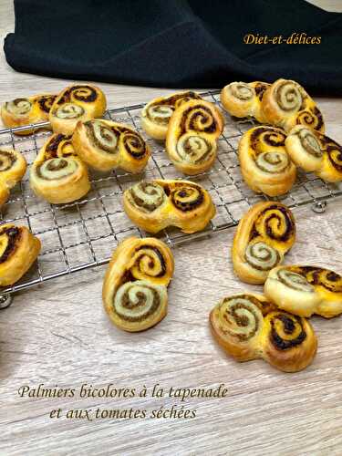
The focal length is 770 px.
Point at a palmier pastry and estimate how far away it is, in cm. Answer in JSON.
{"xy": [263, 332], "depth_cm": 42.6}
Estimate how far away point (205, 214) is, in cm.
47.7
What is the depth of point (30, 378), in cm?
42.1
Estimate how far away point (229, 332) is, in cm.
42.4
